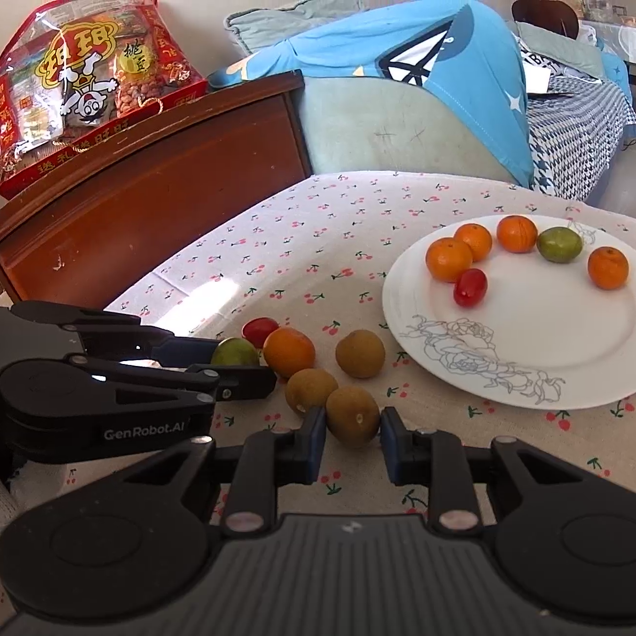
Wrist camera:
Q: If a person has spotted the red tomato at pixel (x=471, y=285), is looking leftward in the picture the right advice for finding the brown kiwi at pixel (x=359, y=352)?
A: Yes
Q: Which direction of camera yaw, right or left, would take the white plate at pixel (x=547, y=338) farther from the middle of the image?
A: Left
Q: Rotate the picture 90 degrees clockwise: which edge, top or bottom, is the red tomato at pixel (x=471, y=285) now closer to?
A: Bottom
